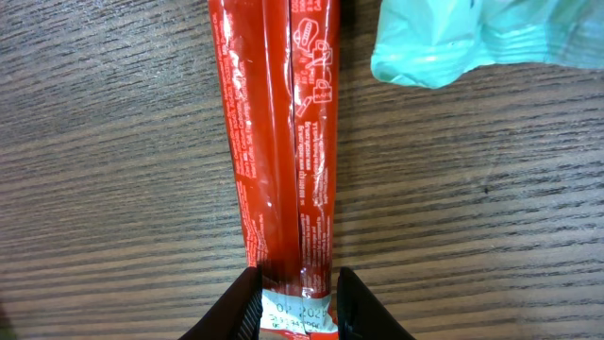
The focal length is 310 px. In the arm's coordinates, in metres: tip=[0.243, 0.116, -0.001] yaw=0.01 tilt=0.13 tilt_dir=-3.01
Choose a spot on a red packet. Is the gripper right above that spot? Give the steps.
Red packet: at (276, 34)
Going straight down, the gripper lands at: (298, 281)
Gap right in the picture: about -0.004 m
Gap up in the picture: about 0.071 m
Picture right, in the arm's axes = (cos(yaw), sin(yaw)) = (cos(0.01), sin(0.01)) = (1.000, 0.010)
Picture up, in the arm's axes = (-sin(yaw), cos(yaw)) = (-0.010, 1.000)
Move = gap right * picture right + gap up * picture up = -0.004 * (1.000, 0.010) + 0.071 * (-0.010, 1.000) = (-0.005, 0.071) m
New position = tip + move = (0.243, 0.116) + (-0.005, 0.071) = (0.238, 0.187) m
Distance to move = sqrt((-0.005)^2 + 0.071^2) = 0.071 m
Lined up (within 0.02 m)? 0.071 >= 0.02, so no
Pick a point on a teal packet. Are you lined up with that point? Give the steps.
Teal packet: at (444, 37)
Going straight down, the gripper lands at: (298, 281)
Gap right in the picture: about 0.027 m
Gap up in the picture: about 0.071 m
Picture right, in the arm's axes = (cos(yaw), sin(yaw)) = (cos(0.01), sin(0.01)) = (1.000, 0.010)
Picture up, in the arm's axes = (-sin(yaw), cos(yaw)) = (-0.010, 1.000)
Move = gap right * picture right + gap up * picture up = 0.027 * (1.000, 0.010) + 0.071 * (-0.010, 1.000) = (0.026, 0.071) m
New position = tip + move = (0.243, 0.116) + (0.026, 0.071) = (0.269, 0.187) m
Distance to move = sqrt(0.026^2 + 0.071^2) = 0.076 m
Lined up (within 0.02 m)? 0.076 >= 0.02, so no
